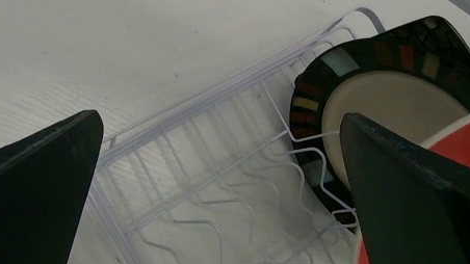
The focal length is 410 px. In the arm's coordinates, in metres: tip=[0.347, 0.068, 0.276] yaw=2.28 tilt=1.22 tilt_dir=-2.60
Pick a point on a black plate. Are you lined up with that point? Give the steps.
Black plate: at (380, 53)
Where the gripper would land if lowered straight down: (116, 167)
Gap right in the image ≈ 0.181 m
Gap up in the image ≈ 0.086 m
Image right, in the arm's axes = (cos(yaw), sin(yaw)) = (cos(2.28), sin(2.28)) = (-0.651, 0.759)
Image up, in the arm's axes = (-sin(yaw), cos(yaw)) = (-0.759, -0.651)
Move = gap right × image right + gap up × image up = 0.181 × (-0.651, 0.759) + 0.086 × (-0.759, -0.651) = (-0.183, 0.081) m
Goal = tip + move = (0.347, 0.068) + (-0.183, 0.081) = (0.164, 0.149) m
Distance to move = √((-0.183)² + 0.081²) = 0.200 m
Lined up (within 0.02 m)? 0.200 ≥ 0.02, so no
